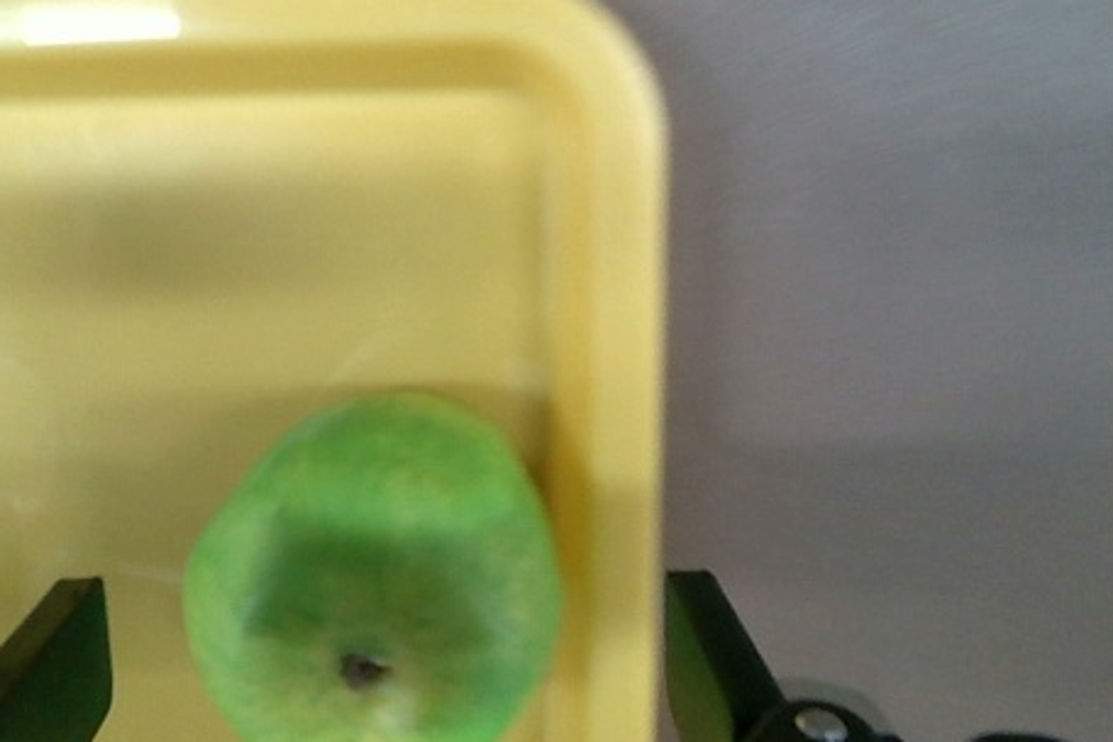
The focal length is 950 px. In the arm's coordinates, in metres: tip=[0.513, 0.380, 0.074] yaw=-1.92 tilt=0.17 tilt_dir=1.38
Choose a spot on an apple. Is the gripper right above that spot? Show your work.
Apple: at (377, 596)
Where the gripper would land: (392, 581)
Error right in the image: about -0.002 m
Error up in the image: about -0.003 m
Image right, in the arm's axes = (cos(yaw), sin(yaw)) = (cos(-1.92), sin(-1.92)) = (-0.342, -0.940)
Image up, in the arm's axes = (-sin(yaw), cos(yaw)) = (0.940, -0.342)
Move = error right * image right + error up * image up = -0.002 * (-0.342, -0.940) + (-0.003) * (0.940, -0.342) = (-0.002, 0.003) m
Goal = tip + move = (0.513, 0.380) + (-0.002, 0.003) = (0.511, 0.383) m
Distance to move = sqrt((-0.002)^2 + 0.003^2) = 0.004 m
Lined up (within 0.02 m)? 0.004 < 0.02, so yes
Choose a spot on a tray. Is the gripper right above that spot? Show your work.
Tray: at (23, 255)
Where the gripper would land: (392, 581)
Error right in the image: about -0.110 m
Error up in the image: about 0.047 m
Image right, in the arm's axes = (cos(yaw), sin(yaw)) = (cos(-1.92), sin(-1.92)) = (-0.342, -0.940)
Image up, in the arm's axes = (-sin(yaw), cos(yaw)) = (0.940, -0.342)
Move = error right * image right + error up * image up = -0.110 * (-0.342, -0.940) + 0.047 * (0.940, -0.342) = (0.082, 0.087) m
Goal = tip + move = (0.513, 0.380) + (0.082, 0.087) = (0.595, 0.467) m
Distance to move = sqrt(0.082^2 + 0.087^2) = 0.120 m
Lined up (within 0.02 m)? 0.120 >= 0.02, so no
